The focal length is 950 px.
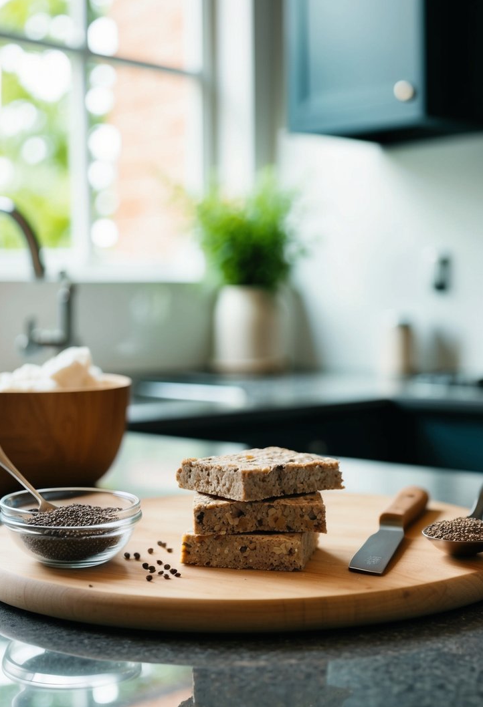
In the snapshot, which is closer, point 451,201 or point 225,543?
point 225,543

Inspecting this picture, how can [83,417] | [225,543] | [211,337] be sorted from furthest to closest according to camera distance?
1. [211,337]
2. [83,417]
3. [225,543]

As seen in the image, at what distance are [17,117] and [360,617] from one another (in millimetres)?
2935

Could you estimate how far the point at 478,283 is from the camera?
3.20 meters

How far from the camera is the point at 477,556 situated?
0.86 meters

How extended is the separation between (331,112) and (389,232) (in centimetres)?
57

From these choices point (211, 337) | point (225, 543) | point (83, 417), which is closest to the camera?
point (225, 543)

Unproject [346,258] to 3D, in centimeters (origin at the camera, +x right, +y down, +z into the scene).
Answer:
(40, -36, 360)

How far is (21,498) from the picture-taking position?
936 millimetres

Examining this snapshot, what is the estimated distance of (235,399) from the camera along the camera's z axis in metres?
2.75

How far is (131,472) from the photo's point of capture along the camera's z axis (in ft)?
4.61

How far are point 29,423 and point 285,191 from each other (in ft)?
8.58

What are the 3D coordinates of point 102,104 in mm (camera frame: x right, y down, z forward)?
(-506, -904, 3481)

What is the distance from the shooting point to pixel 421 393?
271 cm

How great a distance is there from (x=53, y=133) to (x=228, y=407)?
89.1 inches

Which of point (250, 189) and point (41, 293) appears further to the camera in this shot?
point (250, 189)

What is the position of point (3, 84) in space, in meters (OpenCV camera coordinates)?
(-0.79, -0.89, 3.19)

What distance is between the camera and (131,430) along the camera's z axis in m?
2.19

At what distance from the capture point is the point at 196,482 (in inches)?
34.6

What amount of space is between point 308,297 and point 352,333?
0.88 feet

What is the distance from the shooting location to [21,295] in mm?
3029

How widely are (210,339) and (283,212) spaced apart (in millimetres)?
586
